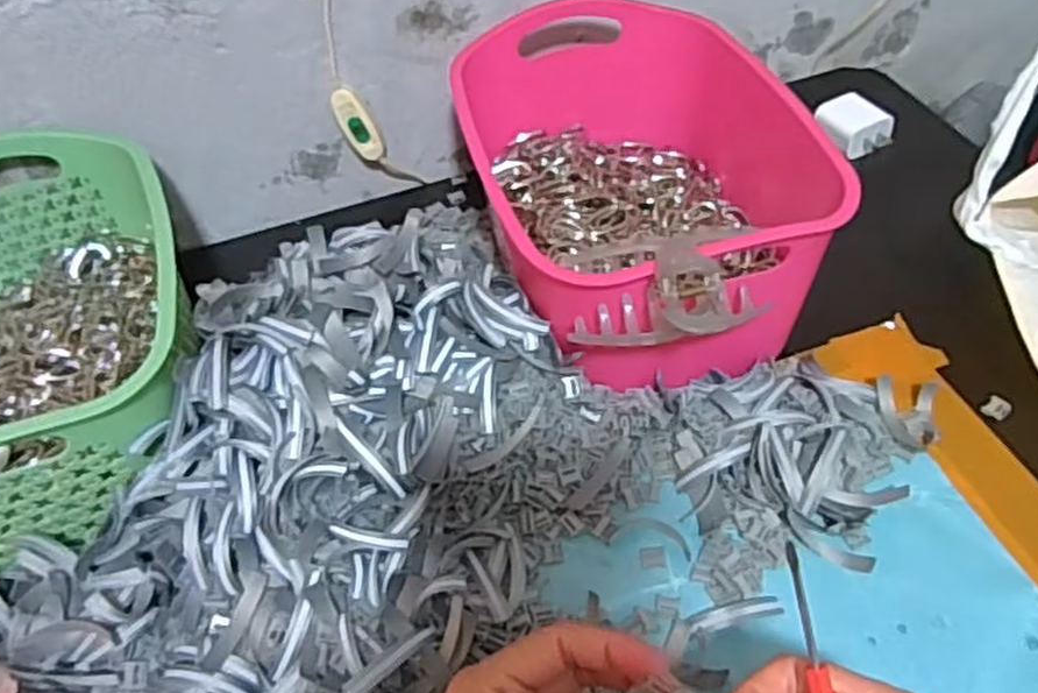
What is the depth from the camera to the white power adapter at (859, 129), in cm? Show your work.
Edges: (836, 96), (878, 148)
Physical span across the view ≈ 5.4 cm
Apparent span = √((878 − 836)² + (148 − 96)²) = 67 px
Focal length ≈ 870 px
Depth = focal length × physical span ÷ apparent span = 870 × 5.4 ÷ 67 = 70.1 cm
